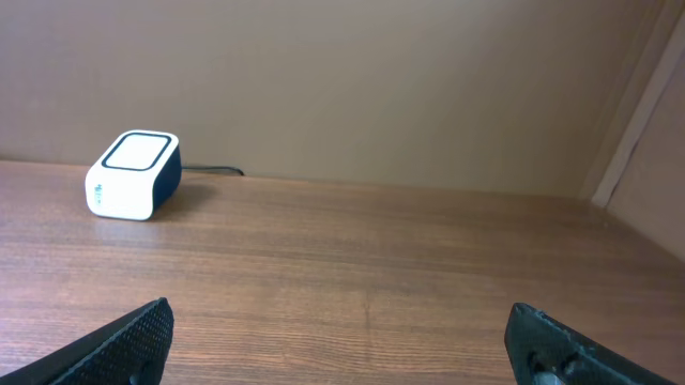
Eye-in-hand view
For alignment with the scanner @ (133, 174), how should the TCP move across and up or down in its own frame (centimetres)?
left by 27.1, down by 9.6
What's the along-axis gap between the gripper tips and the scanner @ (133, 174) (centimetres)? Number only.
34.4
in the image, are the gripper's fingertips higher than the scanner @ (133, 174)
no
